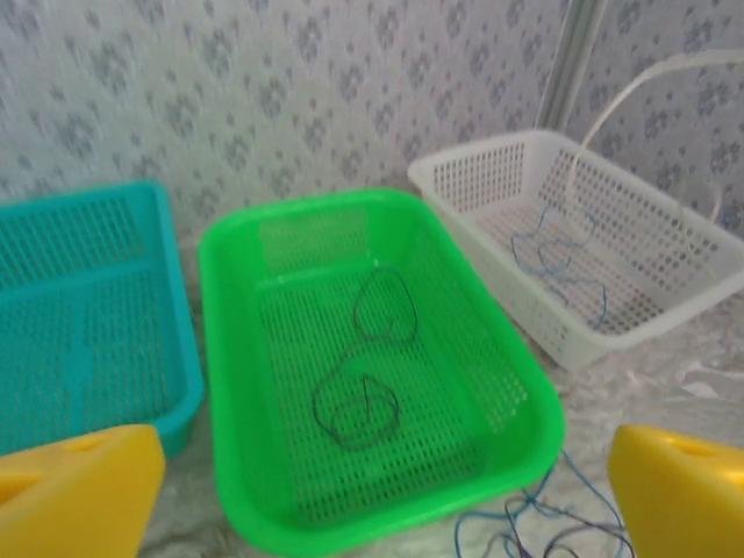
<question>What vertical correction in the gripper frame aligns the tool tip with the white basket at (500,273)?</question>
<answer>Down: 13.6 cm</answer>
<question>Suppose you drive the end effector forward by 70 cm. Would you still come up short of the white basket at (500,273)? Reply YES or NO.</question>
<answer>NO</answer>
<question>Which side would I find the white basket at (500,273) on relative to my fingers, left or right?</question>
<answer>Right</answer>
